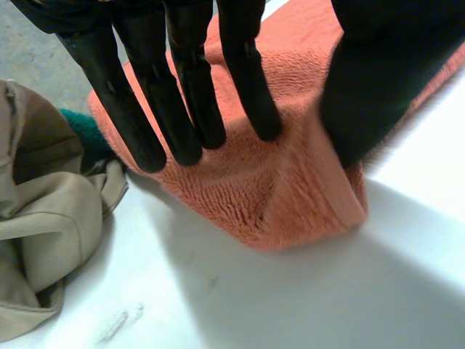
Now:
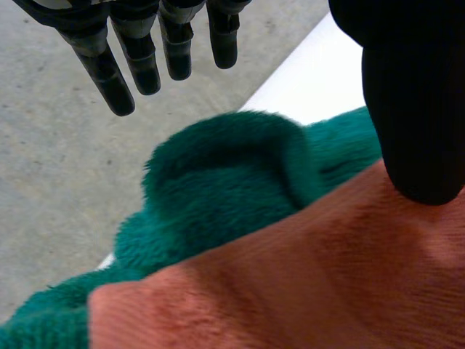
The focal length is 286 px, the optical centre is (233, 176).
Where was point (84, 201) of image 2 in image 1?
[66, 93]
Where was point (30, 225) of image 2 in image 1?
hidden
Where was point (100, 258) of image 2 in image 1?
hidden
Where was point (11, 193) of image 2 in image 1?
[9, 74]
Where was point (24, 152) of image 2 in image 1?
[20, 43]
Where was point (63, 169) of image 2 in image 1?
[51, 64]
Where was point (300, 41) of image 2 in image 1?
out of view
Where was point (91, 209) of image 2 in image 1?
[70, 101]
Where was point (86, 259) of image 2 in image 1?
hidden
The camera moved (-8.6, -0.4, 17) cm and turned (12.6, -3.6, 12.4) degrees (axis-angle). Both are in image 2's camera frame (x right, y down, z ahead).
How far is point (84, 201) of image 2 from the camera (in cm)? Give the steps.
Match in image 1: (66, 93)
Lens distortion: small
Without the rotation = (66, 93) rotated by (-12.6, 3.6, -12.4) degrees = (86, 193)
Parallax in y = 193 - 201 = -8 px, too small to triangulate
Estimated depth ~ 44.5 cm
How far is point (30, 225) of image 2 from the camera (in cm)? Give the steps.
Match in image 1: hidden, so can't triangulate
Estimated depth ~ 41.5 cm
